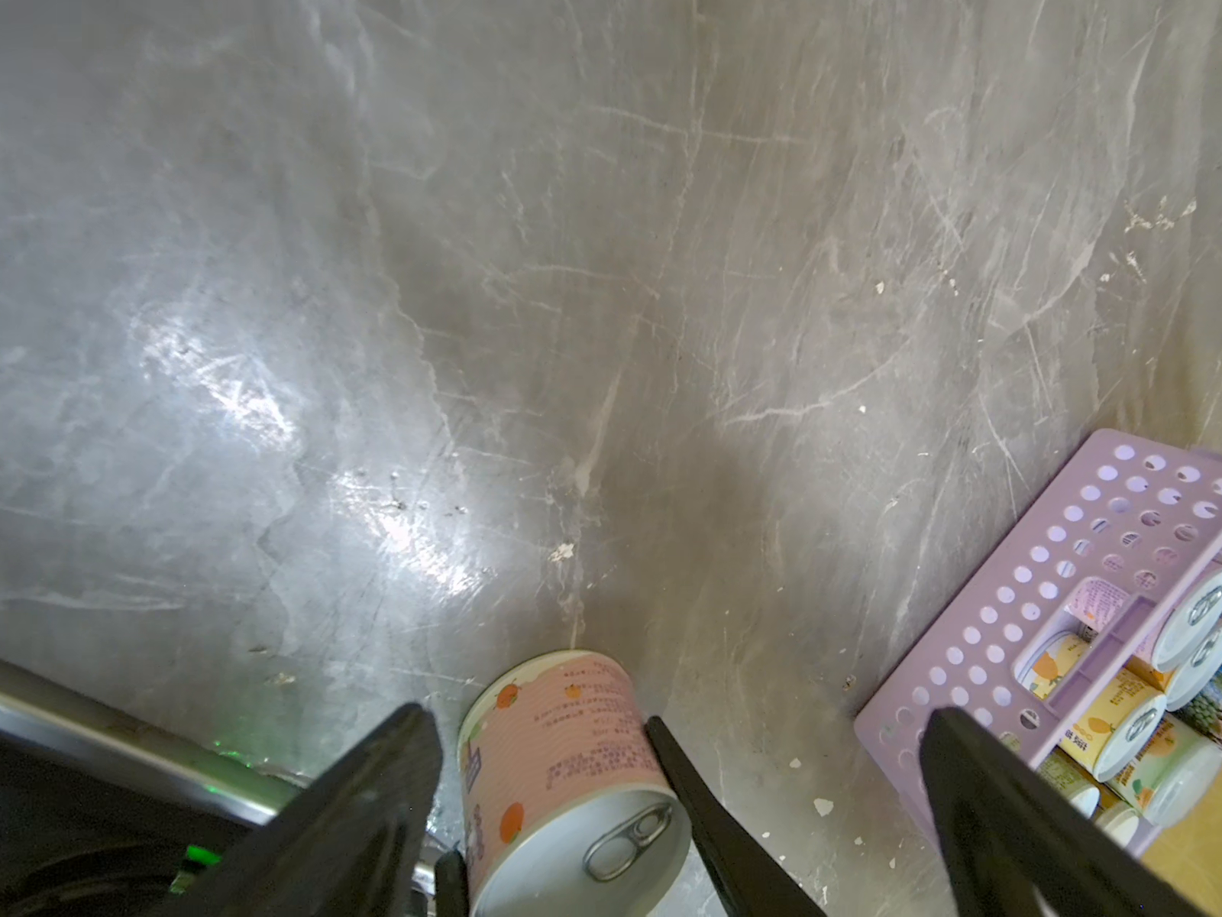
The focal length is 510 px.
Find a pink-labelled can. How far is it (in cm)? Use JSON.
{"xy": [573, 810], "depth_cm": 15.5}
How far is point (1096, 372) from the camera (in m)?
0.300
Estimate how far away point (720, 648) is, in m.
0.250
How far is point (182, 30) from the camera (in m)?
0.111
